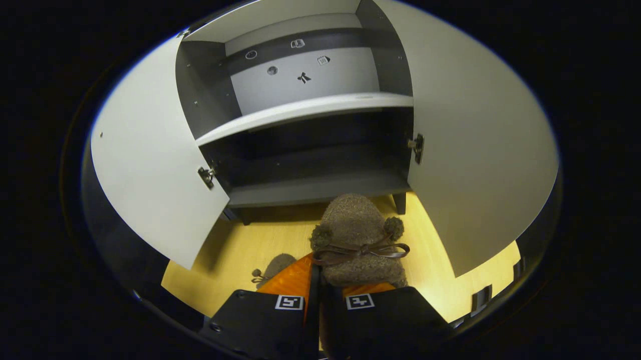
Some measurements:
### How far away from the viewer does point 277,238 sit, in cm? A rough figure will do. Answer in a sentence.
Point 277,238 lies at roughly 40cm from the camera.

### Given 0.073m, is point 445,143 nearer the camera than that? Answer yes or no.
No

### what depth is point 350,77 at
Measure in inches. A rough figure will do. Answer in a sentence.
From the lens, point 350,77 is about 16in away.

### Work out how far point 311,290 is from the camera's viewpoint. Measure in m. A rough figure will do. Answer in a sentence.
From the lens, point 311,290 is about 0.07m away.

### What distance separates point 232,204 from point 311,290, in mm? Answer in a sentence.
The segment joining point 232,204 and point 311,290 has a length of 366mm.

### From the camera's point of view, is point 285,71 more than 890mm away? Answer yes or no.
No

